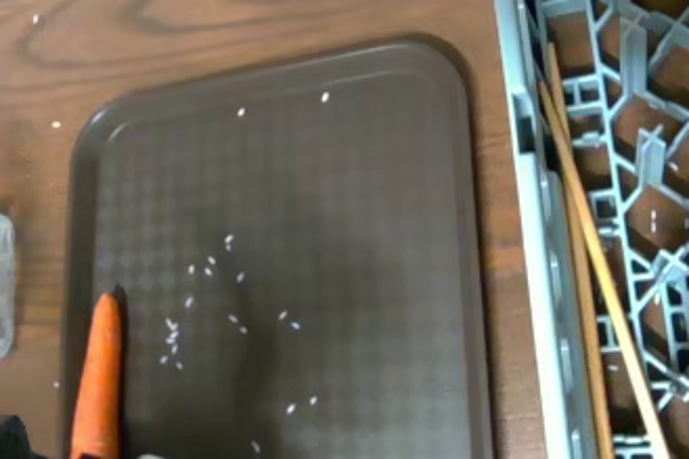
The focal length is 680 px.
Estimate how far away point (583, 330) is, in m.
0.353
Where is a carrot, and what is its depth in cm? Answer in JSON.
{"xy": [95, 441], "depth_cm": 44.1}
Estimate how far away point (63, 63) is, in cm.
54.8
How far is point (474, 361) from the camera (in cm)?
38.8
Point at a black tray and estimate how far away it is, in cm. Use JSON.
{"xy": [298, 160], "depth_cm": 45.2}
